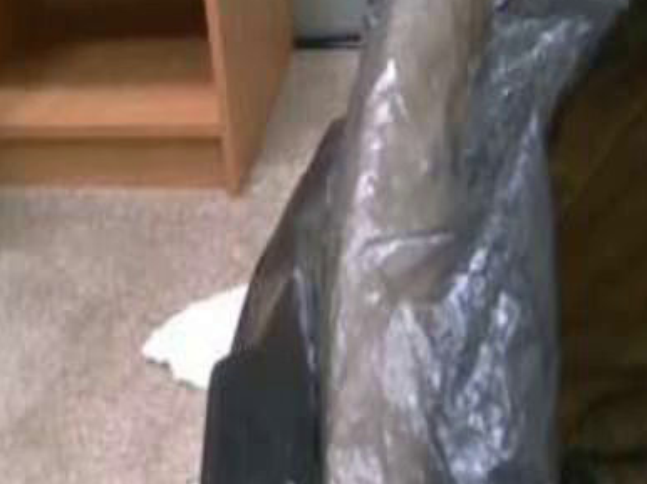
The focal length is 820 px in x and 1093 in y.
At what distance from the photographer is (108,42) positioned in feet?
3.65

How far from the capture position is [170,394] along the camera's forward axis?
0.72 metres

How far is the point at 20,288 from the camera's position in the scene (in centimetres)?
84.3

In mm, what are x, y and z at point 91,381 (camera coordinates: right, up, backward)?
(-214, -96, -737)

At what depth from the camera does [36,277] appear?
857 millimetres

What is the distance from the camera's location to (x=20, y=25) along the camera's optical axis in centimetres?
115.7

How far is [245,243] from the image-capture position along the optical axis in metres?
0.88

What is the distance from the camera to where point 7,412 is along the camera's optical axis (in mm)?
713

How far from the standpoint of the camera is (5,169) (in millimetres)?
1005

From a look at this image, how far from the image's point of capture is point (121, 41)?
1108 millimetres
